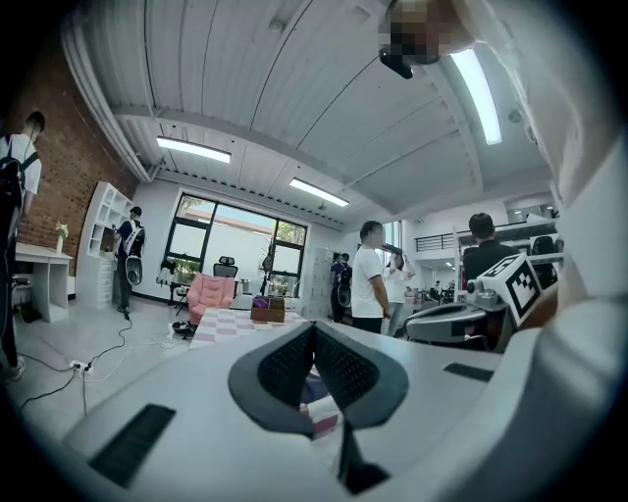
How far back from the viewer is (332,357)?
8.1 cm

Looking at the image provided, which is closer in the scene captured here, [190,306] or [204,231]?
[190,306]

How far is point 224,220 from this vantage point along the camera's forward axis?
339.7 centimetres

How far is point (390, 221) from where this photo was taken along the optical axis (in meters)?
3.474

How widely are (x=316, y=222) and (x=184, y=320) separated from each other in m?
3.944

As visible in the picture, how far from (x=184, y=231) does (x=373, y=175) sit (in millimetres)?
4246

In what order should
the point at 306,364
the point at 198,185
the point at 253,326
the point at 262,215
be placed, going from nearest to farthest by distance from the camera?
the point at 306,364 → the point at 253,326 → the point at 198,185 → the point at 262,215

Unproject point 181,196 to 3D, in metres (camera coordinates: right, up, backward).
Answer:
(-3.195, 1.298, -2.774)

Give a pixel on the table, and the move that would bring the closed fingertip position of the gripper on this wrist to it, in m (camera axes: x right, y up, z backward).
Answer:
[222, 325], offset (-0.431, -0.300, -0.477)

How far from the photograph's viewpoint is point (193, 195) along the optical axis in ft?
9.811

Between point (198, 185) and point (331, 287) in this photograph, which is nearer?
point (198, 185)

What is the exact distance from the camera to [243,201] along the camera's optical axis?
3.428 metres

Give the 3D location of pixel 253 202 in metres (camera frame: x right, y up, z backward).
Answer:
(-1.491, 1.202, -3.503)

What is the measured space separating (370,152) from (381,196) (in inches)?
50.65

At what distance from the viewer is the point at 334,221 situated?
4.712 m

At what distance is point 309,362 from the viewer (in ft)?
0.304

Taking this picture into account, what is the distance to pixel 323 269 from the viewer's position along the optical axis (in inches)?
154.29

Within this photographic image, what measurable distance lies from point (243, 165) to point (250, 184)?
70.7 cm
